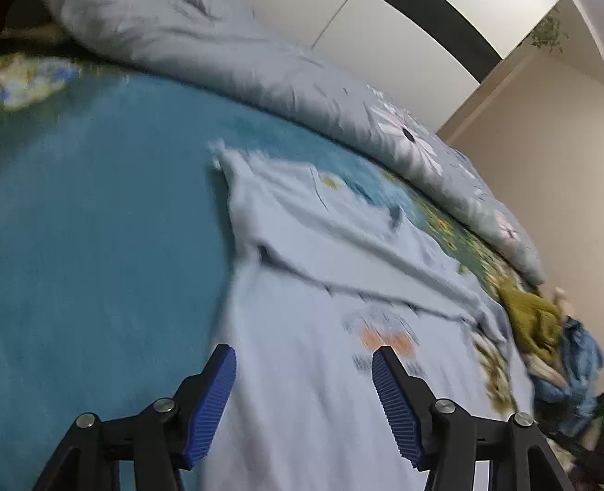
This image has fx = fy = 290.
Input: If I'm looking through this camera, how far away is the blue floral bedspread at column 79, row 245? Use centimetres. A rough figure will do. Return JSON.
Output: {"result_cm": 16}
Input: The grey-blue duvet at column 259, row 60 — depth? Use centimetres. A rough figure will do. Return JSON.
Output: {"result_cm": 46}
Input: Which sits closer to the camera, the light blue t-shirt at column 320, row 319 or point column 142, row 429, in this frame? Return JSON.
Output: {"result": "point column 142, row 429"}
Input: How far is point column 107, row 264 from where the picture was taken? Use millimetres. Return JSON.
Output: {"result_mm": 164}
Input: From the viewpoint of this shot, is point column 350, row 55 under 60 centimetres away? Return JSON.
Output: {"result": false}
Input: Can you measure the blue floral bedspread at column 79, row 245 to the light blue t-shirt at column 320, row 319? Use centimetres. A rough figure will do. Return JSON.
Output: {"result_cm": 20}
